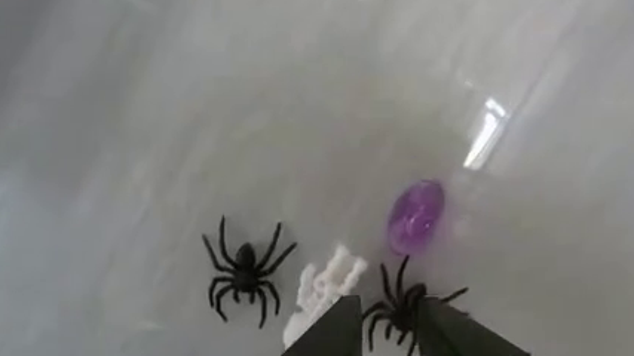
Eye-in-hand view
the spider at pixel (245, 272) offset left or right of the fingertips	Left by 0.042 m.
remaining fingertip advance to the spider at pixel (245, 272)	0.041 m.
